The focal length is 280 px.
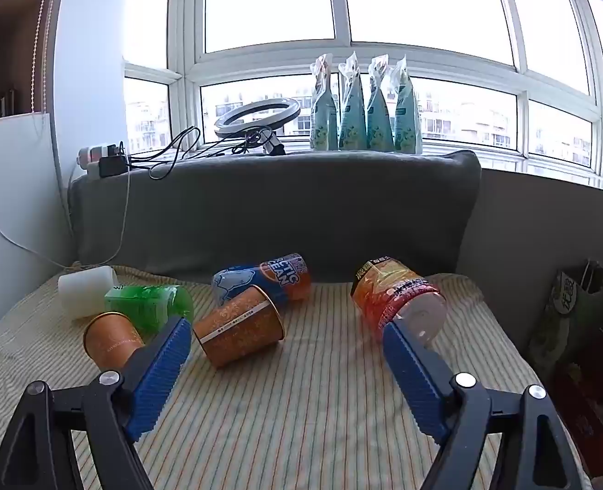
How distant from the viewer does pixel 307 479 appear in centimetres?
16.0

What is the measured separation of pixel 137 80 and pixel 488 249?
1221 mm

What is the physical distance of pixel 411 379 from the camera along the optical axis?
0.262 ft

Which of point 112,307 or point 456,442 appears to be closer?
point 456,442

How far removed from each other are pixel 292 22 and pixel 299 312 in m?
1.205

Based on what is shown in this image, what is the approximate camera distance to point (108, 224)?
0.494 metres

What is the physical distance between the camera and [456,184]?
40.3 cm

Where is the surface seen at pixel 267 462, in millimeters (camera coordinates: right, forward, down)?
(-24, 176, 172)

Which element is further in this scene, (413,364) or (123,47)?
(123,47)

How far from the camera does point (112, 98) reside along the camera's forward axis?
0.631m

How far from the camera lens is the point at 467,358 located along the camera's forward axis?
0.259 m

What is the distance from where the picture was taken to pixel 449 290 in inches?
15.03

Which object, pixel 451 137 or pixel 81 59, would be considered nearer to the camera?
pixel 81 59

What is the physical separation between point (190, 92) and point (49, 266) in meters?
0.969

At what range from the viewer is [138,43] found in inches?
30.30

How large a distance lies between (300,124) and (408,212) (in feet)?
2.800

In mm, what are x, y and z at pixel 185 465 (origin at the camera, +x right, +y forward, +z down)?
(-91, 164, 180)

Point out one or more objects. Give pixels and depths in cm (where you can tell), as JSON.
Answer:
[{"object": "green bottle", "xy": [149, 305], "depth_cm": 29.9}, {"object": "striped cloth", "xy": [283, 438], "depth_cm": 19.8}, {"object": "blue can", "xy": [262, 280]}]
